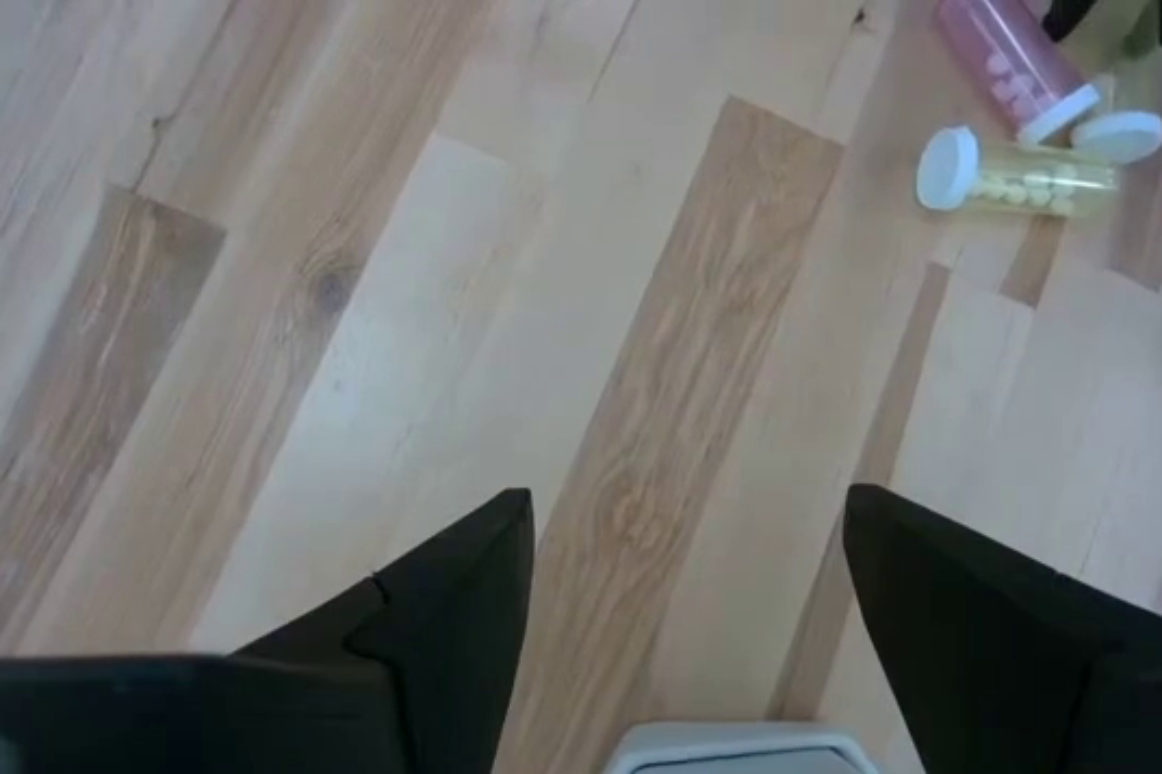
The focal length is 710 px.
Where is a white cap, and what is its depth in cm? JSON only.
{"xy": [948, 170], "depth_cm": 23.5}
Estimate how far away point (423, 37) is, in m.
0.238
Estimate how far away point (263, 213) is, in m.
0.227
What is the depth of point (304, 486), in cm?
22.1
